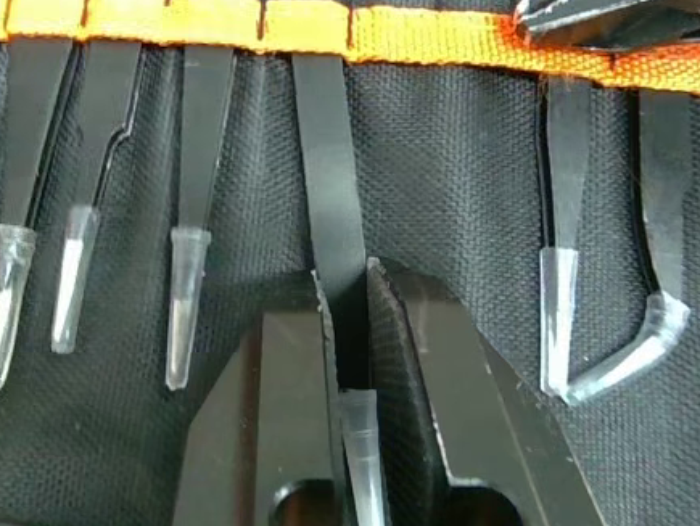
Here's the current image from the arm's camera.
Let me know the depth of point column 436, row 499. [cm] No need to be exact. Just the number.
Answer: 6
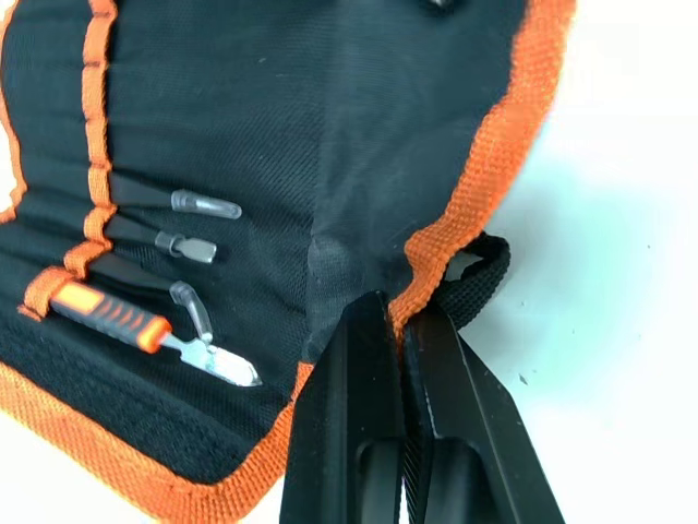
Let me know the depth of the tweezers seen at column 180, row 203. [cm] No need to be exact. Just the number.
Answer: 13
